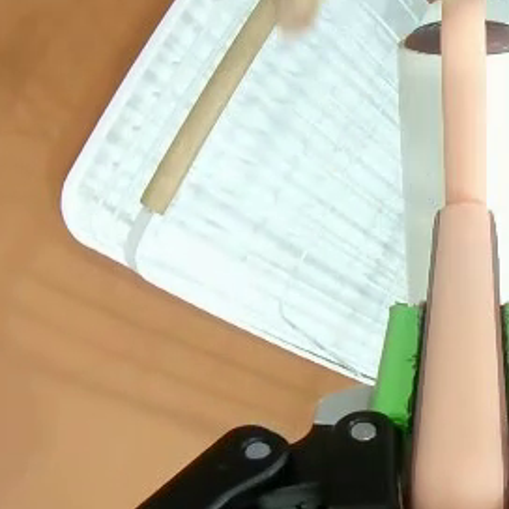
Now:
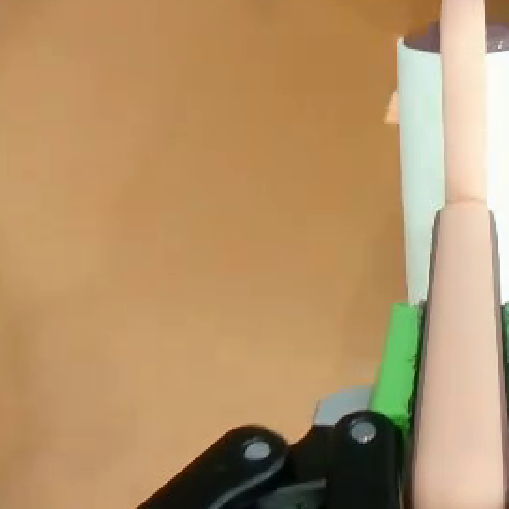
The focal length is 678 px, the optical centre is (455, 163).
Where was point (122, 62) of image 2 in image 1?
[78, 95]
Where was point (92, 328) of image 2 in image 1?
[7, 357]
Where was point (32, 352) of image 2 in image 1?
out of view
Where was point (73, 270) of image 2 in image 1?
out of view
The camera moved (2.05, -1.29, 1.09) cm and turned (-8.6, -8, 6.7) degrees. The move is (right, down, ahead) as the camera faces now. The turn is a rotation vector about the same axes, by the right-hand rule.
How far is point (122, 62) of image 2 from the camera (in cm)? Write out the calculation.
Match in image 1: (78, 95)
Lens distortion: too large to triangulate
Estimated depth ≈ 39.2 cm
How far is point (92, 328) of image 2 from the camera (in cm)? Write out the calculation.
Match in image 1: (7, 357)
Lens distortion: too large to triangulate
Estimated depth ≈ 40.5 cm
